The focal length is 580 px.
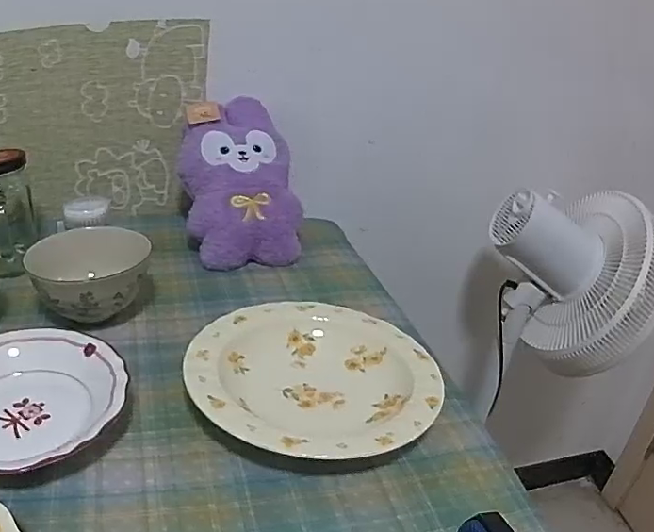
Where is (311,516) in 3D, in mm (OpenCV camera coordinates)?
(-6, 162, 356)

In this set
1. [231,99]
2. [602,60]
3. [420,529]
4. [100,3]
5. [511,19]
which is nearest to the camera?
[420,529]

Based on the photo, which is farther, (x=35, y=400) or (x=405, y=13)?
(x=405, y=13)

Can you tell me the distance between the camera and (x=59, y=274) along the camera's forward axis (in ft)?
1.764

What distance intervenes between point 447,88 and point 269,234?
0.369 metres

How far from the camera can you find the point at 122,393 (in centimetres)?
39.5

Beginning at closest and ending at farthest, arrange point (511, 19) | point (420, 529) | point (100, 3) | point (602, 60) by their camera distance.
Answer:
point (420, 529) < point (100, 3) < point (511, 19) < point (602, 60)

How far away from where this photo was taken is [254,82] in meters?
0.739

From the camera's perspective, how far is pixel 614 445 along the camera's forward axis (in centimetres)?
137.5

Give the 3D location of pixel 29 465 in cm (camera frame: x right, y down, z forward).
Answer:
(-18.5, 12.4, 31.5)

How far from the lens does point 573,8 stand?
81.7 centimetres

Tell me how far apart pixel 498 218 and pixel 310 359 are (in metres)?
0.435

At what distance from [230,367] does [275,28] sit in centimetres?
46.9

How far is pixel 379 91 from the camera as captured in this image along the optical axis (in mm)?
793

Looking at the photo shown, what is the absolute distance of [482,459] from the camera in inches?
16.66

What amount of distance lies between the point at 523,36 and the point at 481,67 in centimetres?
9.4

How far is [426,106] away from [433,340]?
0.412 m

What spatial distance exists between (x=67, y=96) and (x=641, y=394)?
140.5 centimetres

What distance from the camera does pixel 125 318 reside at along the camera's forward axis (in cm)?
55.2

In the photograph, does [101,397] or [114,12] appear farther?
[114,12]

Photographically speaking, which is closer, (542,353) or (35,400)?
(35,400)

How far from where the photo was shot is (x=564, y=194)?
965mm

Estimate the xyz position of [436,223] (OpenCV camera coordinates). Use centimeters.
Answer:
(17.5, -7.0, 91.3)
